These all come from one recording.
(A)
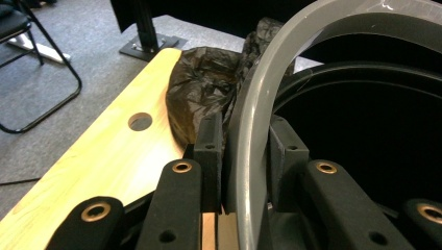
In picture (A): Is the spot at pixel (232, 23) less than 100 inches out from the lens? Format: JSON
{"estimate": true}
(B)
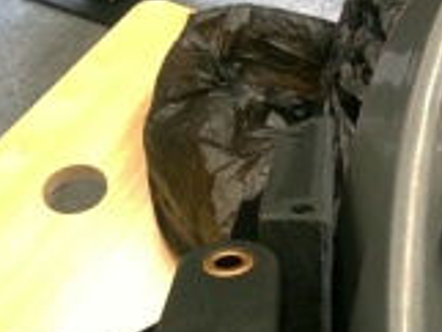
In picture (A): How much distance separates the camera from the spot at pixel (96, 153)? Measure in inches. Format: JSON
{"estimate_in": 16.6}
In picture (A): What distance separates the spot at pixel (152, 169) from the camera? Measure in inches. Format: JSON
{"estimate_in": 16.0}
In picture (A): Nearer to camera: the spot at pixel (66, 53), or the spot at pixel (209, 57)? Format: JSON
{"estimate": "spot at pixel (209, 57)"}
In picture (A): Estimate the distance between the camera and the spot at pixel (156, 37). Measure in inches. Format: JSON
{"estimate_in": 63.9}
